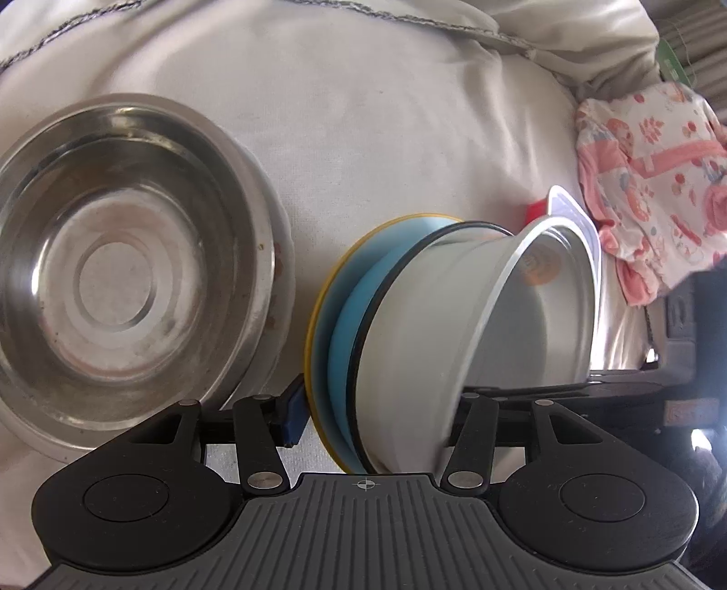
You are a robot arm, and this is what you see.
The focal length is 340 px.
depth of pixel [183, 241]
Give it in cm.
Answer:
About 16.9 cm
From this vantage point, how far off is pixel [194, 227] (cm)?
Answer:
About 17.1 cm
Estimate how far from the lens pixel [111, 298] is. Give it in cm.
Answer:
About 15.3 cm
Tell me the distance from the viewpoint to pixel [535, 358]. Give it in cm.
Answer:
About 16.9 cm
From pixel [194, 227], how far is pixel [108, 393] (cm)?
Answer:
About 10.6 cm
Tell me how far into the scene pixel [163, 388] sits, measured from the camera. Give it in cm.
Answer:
About 15.8 cm
